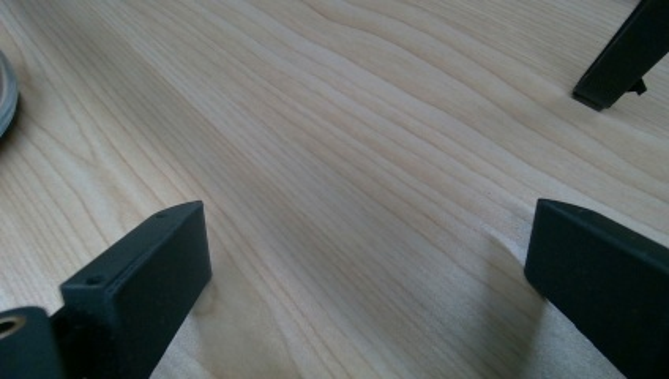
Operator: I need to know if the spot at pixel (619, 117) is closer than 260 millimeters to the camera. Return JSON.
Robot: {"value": true}
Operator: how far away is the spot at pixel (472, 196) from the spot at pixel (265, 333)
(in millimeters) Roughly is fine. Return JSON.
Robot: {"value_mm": 73}
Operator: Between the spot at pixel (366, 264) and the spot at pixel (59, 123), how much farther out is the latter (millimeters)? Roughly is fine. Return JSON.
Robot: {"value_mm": 21}
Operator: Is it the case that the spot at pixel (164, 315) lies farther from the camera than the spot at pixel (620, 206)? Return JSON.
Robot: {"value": false}
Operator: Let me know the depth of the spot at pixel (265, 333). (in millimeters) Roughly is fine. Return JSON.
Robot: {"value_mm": 90}
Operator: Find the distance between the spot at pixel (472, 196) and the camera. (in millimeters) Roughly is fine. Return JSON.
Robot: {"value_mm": 108}
